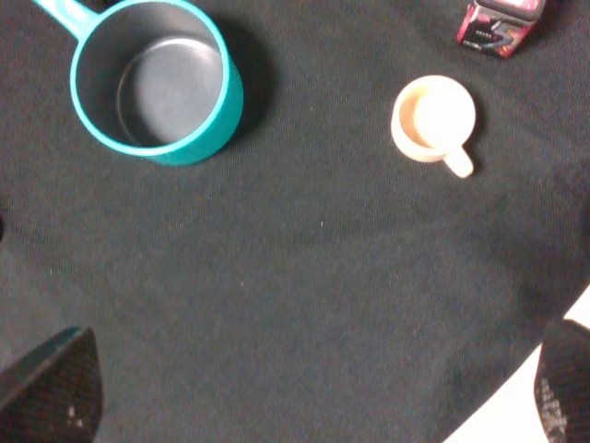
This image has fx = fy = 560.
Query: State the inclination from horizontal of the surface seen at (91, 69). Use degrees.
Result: 80 deg
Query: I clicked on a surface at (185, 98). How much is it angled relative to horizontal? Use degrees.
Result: 3 deg
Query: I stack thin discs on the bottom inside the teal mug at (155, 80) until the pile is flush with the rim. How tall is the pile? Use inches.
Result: 2 inches
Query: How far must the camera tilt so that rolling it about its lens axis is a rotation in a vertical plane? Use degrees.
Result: 83 deg
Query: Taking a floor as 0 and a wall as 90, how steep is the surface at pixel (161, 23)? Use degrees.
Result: 85 deg
